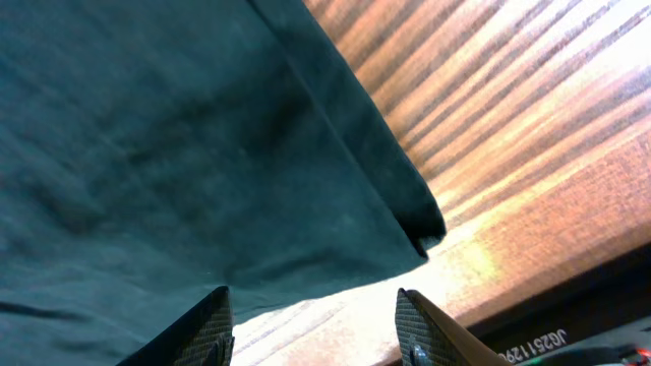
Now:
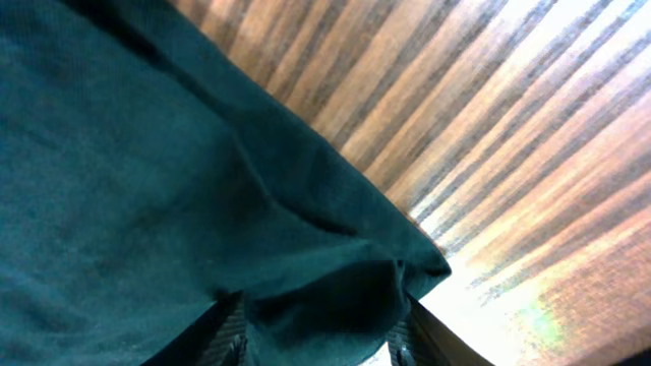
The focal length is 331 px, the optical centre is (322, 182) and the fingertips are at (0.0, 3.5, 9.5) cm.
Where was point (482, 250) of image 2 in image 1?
[454, 180]
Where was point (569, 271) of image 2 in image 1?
[516, 207]
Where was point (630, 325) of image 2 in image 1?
[553, 260]
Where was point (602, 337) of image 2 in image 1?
[531, 269]
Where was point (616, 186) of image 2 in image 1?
[564, 134]
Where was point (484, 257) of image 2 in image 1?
[454, 187]
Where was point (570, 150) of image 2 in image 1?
[535, 97]
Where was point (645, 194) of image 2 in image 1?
[583, 143]
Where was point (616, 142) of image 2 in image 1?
[571, 94]
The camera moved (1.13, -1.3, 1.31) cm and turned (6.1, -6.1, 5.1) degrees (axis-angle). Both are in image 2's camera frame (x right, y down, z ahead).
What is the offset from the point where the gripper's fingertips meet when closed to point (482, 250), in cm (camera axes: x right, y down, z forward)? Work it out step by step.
Same point in image 1: (454, 180)
Lens distortion: small
Without the rotation = (454, 180) rotated by (-6.1, 6.1, -5.1) degrees = (498, 202)
Parallax in y = 202 − 250 = -48 px
Pixels from centre = 202 − 182 = 20 px
Depth = (focal length × move down − pixels from centre × move ahead) / parallax = (331 × (-1.3) − 20 × 1.31) / (-48) = (-430.3 − 26.2) / (-48) = -456.5 / (-48) = 9.5 cm
Right of the camera = (x − centre x) × depth / focal length = (482 − 322) × 9.5 / 331 = 4.6 cm
Down from the camera = (y − centre y) × depth / focal length = (250 − 182) × 9.5 / 331 = 2.0 cm
From the fingertips = (right, down, depth) − fingertips = (4.6, 2.0, 9.5) − (0.0, 3.5, 9.5) = (4.6, -1.5, 0.0) cm
Between the fingers? maybe
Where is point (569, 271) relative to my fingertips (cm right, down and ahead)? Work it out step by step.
Same point in image 1: (516, 207)
Lens distortion: small
Without the rotation = (516, 207) rotated by (-6.1, 6.1, -5.1) degrees = (573, 225)
Parallax in y = 225 − 271 = -46 px
Pixels from centre = 225 − 182 = 43 px
Depth = (focal length × move down − pixels from centre × move ahead) / parallax = (331 × (-1.3) − 43 × 1.31) / (-46) = (-430.3 − 56.33) / (-46) = -486.63 / (-46) = 10.6 cm
Right of the camera = (x − centre x) × depth / focal length = (569 − 322) × 10.6 / 331 = 7.9 cm
Down from the camera = (y − centre y) × depth / focal length = (271 − 182) × 10.6 / 331 = 2.9 cm
From the fingertips = (right, down, depth) − fingertips = (7.9, 2.9, 10.6) − (0.0, 3.5, 9.5) = (7.9, -0.6, 1.1) cm
Between the fingers? no
